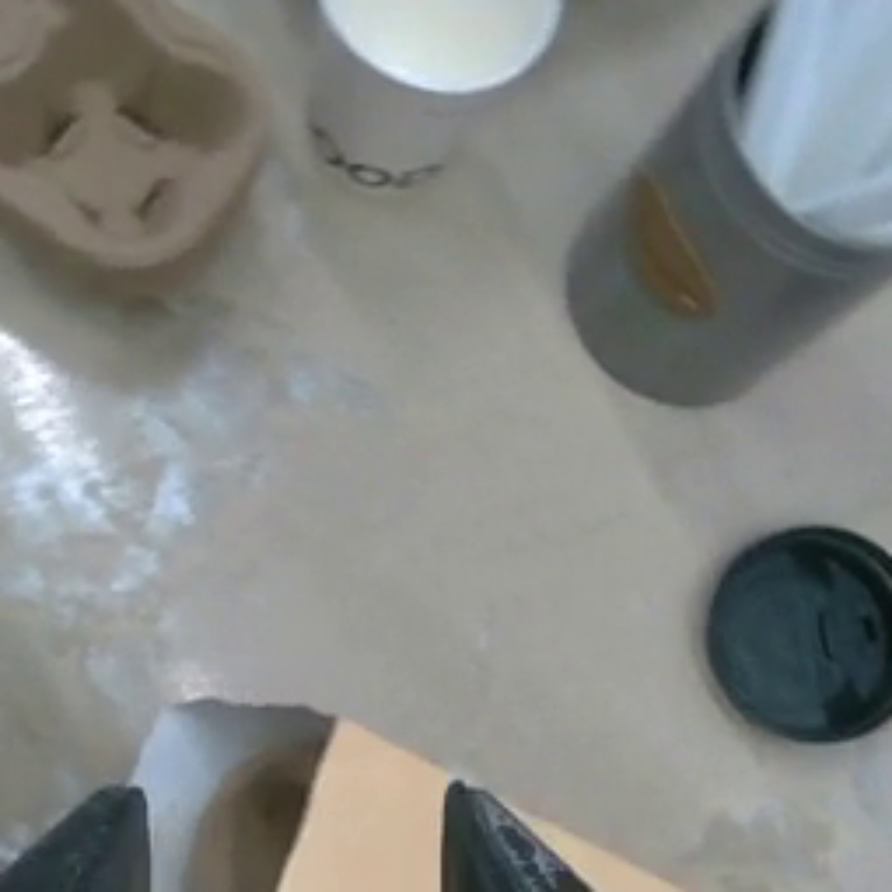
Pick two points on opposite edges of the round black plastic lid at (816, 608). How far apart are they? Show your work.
Physical span ≈ 8.9 cm
Opposite edges: (816, 529), (816, 739)
Span in pixels = 739 - 529 = 210 px
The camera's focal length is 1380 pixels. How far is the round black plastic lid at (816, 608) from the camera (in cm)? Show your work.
Depth = focal length × physical span / span in pixels = 1380 × 8.9 / 210 = 58.5 cm
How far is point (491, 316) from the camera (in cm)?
59.1
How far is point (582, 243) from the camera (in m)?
0.58
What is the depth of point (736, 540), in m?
0.59
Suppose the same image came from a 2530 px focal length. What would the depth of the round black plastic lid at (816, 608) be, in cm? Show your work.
Depth = focal length × physical span / span in pixels = 2530 × 8.9 / 210 = 107.2 cm
